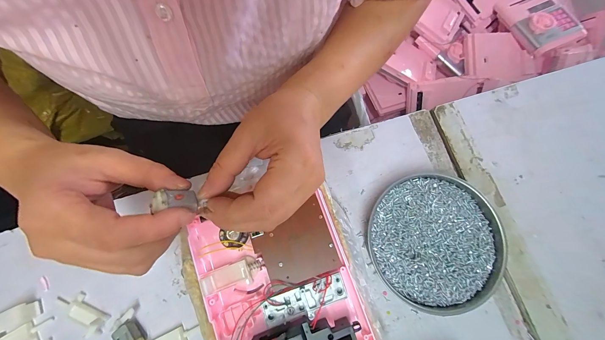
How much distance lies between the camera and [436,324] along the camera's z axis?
10.20 inches

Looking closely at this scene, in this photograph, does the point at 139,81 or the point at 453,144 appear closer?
the point at 139,81

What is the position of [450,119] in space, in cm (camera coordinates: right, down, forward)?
(17.8, -6.0, 30.6)

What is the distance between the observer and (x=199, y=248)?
249 millimetres

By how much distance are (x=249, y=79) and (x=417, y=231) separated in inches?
9.13

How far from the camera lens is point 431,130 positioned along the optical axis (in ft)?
1.02

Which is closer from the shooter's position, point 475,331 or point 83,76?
point 83,76

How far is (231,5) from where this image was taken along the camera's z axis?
178 millimetres

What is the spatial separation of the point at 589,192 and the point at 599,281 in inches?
3.72

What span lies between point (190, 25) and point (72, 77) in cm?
10.9

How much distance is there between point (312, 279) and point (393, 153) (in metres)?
0.17

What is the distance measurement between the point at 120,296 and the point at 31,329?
0.281 feet

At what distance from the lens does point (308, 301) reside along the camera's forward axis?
0.23m

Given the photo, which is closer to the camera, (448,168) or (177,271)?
(177,271)

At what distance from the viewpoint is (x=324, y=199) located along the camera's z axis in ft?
0.83

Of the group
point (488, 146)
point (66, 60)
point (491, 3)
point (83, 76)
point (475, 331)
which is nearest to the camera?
point (66, 60)

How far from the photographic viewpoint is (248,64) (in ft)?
0.73

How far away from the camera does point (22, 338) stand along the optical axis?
25.1cm

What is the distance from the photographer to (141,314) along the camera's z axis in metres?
0.26

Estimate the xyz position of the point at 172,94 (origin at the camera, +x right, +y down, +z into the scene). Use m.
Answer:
(-0.113, -0.066, 0.221)

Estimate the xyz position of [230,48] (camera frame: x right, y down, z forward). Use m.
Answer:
(-0.057, -0.096, 0.201)

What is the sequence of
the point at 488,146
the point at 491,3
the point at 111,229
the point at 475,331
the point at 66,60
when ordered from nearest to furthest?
the point at 111,229
the point at 66,60
the point at 475,331
the point at 488,146
the point at 491,3

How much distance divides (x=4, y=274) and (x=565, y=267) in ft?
1.95
